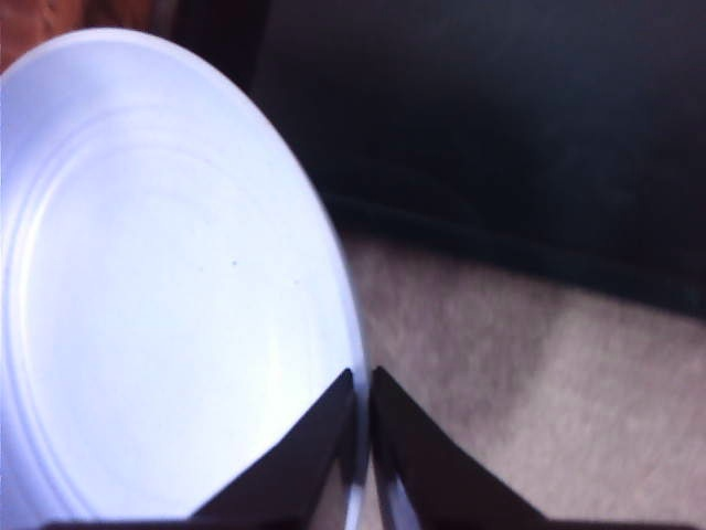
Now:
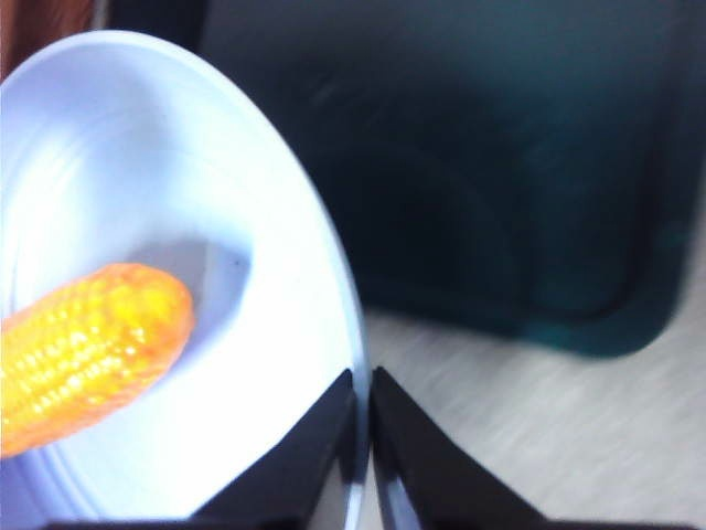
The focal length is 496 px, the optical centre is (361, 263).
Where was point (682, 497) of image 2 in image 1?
out of view
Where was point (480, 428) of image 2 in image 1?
[582, 394]
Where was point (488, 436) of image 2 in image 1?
[590, 403]
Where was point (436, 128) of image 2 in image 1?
[566, 69]
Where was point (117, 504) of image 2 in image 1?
[194, 432]
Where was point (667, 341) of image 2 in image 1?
out of view
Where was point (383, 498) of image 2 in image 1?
on the gripper
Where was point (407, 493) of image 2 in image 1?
on the gripper
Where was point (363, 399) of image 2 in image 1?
on the gripper
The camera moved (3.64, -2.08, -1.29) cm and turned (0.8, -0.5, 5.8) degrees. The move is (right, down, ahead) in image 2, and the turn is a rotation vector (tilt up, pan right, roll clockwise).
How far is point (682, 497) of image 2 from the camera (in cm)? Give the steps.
In image 1: out of view, so can't triangulate
Estimated depth: about 14.8 cm
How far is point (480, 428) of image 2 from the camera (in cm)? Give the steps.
In image 1: (582, 394)
Lens distortion: small
Corrected for the turn = (582, 394) rotated by (-0.8, 0.5, -5.8) degrees = (601, 379)
Disparity in x = 601 - 480 = 121 px
Pixels from centre = 601 - 361 = 240 px
Depth = (focal length * move right - pixels from centre * move ahead) / disparity = (496 * 3.64 - 240 * (-1.29)) / 121 = (1805.44 - (-309.6)) / 121 = 2115.04 / 121 = 17.5 cm
